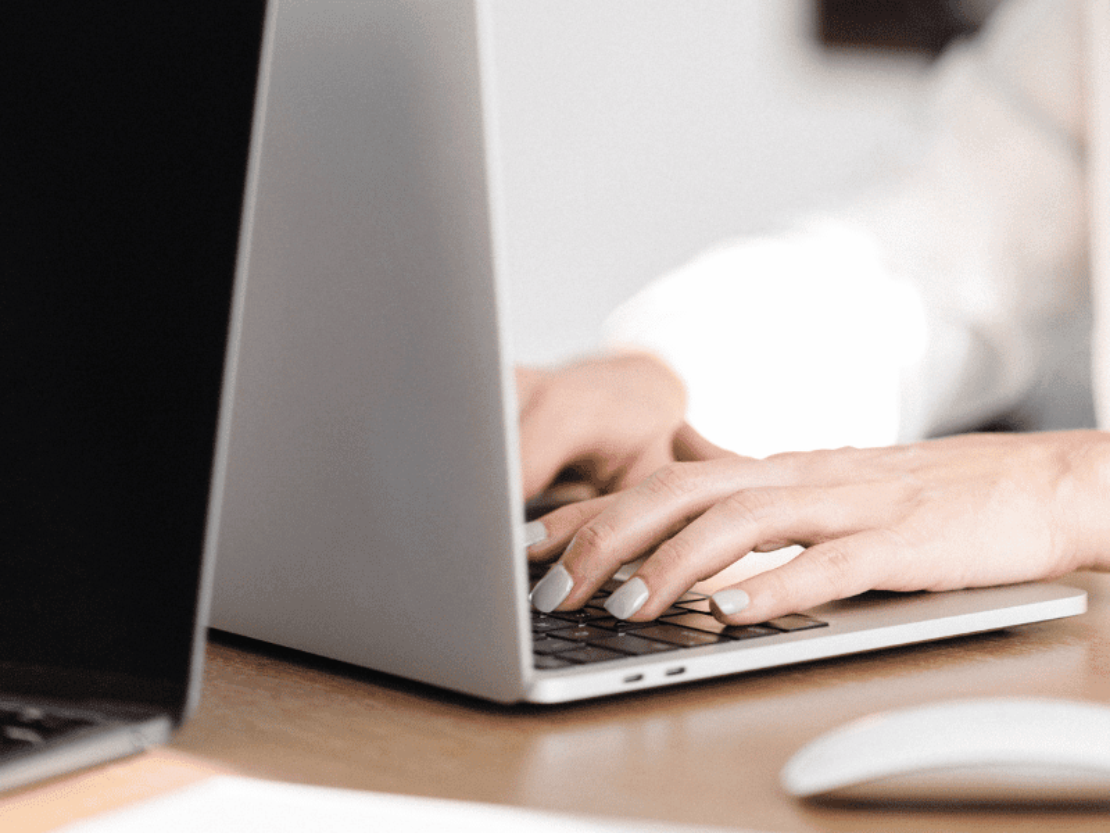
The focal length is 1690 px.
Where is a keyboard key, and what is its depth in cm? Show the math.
Position in the image: (632, 644)
Opposite edges: (590, 640), (677, 649)
Apparent size = √((677 - 590)² + (649 - 640)²) = 87 px
True size ≈ 2.9 cm
Depth = focal length × true size / apparent size = 1690 × 2.9 / 87 = 56.3 cm
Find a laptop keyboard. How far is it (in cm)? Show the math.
Position in the image: (640, 636)
Opposite edges: (532, 639), (826, 622)
Apparent size = √((826 - 532)² + (639 - 622)²) = 294 px
True size ≈ 10.1 cm
Depth = focal length × true size / apparent size = 1690 × 10.1 / 294 = 58.1 cm
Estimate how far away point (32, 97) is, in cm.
51.0
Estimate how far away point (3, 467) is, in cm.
50.6
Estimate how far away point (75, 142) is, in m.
0.502
